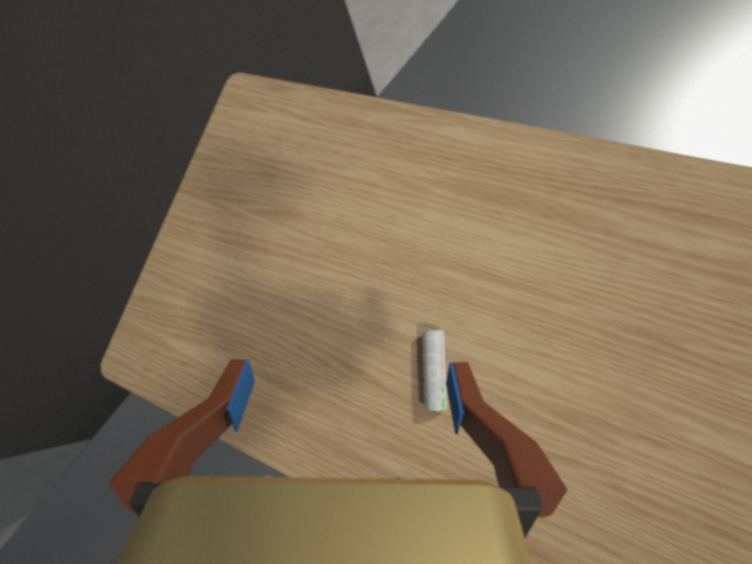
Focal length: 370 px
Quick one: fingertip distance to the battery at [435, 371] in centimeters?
9.9 cm
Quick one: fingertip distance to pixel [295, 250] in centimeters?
16.2 cm
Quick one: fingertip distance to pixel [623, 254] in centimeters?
19.6 cm
